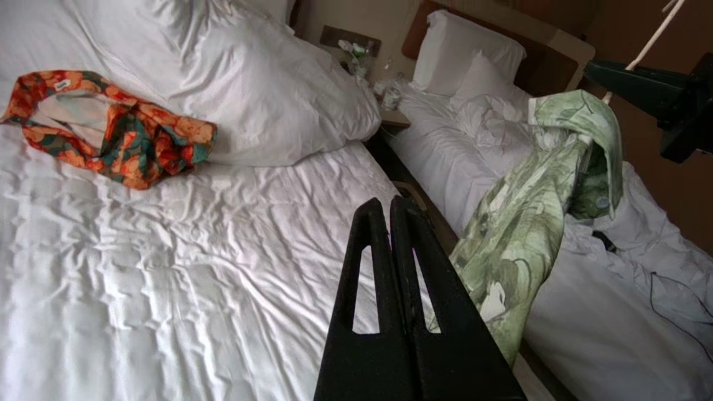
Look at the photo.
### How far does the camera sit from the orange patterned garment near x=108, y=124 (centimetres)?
About 85.4 centimetres

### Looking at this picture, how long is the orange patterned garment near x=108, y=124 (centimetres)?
About 43.4 centimetres

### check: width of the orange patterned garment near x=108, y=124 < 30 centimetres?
Yes

